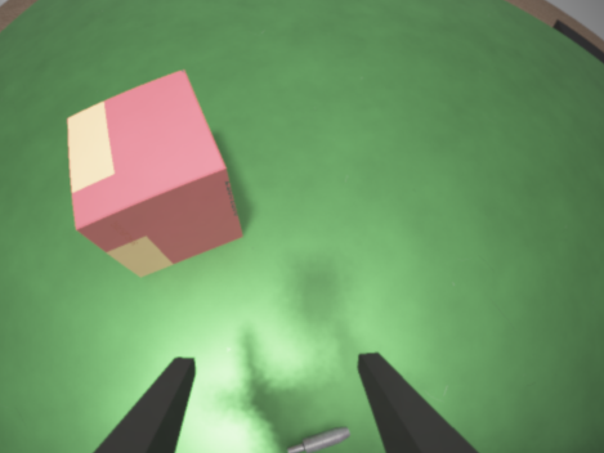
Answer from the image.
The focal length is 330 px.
Q: For this image, determine the depth of point (211, 218). Give it in cm.
A: 18.1 centimeters.
Q: Next: the plug seen at (320, 440) or the box seen at (150, 178), which is closer to the camera?
A: The box.
Q: How far away does point (595, 83) sit from the point where this was shot? Give it in cm.
A: 37.5 centimeters.
Q: Give me the depth of point (329, 160). Give it in cm.
A: 25.5 centimeters.
